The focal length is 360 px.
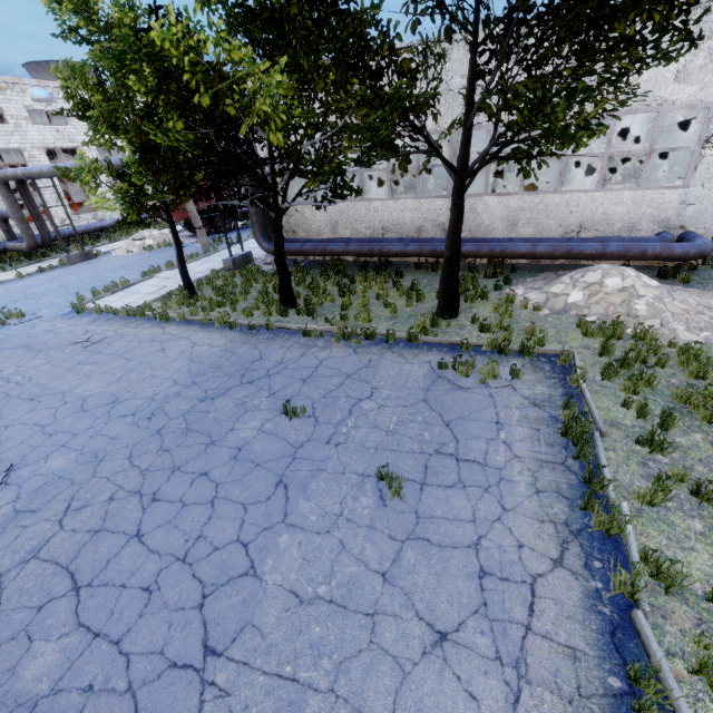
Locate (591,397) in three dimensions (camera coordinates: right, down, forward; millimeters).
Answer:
(4677, 811, 7109)

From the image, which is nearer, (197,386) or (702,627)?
(702,627)

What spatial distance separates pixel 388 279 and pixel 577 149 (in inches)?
336

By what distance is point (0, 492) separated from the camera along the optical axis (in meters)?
6.32

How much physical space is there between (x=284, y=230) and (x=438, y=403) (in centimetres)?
1425

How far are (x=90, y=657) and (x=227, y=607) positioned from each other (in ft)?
4.95

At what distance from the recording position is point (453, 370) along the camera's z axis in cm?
841

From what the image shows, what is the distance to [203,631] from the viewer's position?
420 cm

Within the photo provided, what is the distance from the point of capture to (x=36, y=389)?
934cm

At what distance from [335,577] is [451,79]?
15958 millimetres

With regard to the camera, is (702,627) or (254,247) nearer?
(702,627)

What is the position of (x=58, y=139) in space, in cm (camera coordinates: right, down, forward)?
(-2452, -1783, 2933)

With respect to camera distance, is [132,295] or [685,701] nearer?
[685,701]

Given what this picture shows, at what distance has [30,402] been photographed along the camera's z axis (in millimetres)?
8797

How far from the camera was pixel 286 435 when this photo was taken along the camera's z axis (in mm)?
7039

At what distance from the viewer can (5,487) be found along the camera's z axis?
6.42 m

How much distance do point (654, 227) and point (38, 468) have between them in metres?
19.5

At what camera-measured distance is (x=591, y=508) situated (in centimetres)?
509

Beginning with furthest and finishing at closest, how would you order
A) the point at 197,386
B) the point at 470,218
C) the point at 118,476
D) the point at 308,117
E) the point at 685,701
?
the point at 470,218 > the point at 197,386 > the point at 308,117 > the point at 118,476 > the point at 685,701

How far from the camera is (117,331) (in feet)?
40.3

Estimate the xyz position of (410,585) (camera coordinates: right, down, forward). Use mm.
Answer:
(675, 2860, 4453)

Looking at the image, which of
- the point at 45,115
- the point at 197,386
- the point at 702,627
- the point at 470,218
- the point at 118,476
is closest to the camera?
the point at 702,627

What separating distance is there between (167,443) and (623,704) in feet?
24.5
